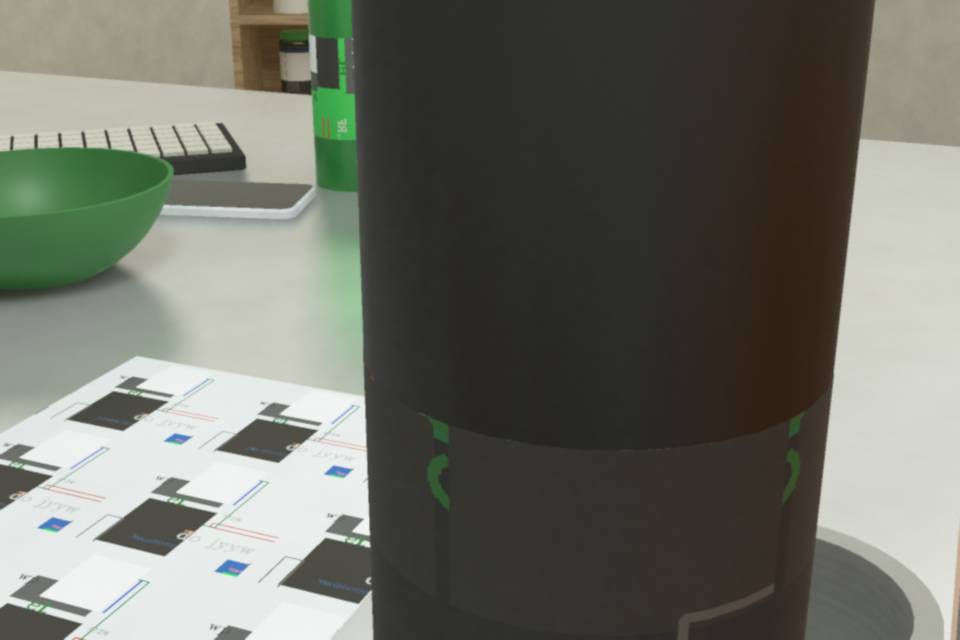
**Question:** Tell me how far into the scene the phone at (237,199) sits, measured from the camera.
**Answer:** 88.9 centimeters

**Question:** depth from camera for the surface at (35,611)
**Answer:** 42.2 centimeters

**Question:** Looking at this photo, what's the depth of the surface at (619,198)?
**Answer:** 18.0 centimeters

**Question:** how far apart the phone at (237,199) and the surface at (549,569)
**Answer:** 72.1 centimeters

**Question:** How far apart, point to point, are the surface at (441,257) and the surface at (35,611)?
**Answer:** 29.2 centimeters

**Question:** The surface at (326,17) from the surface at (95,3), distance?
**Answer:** 261.2 centimeters

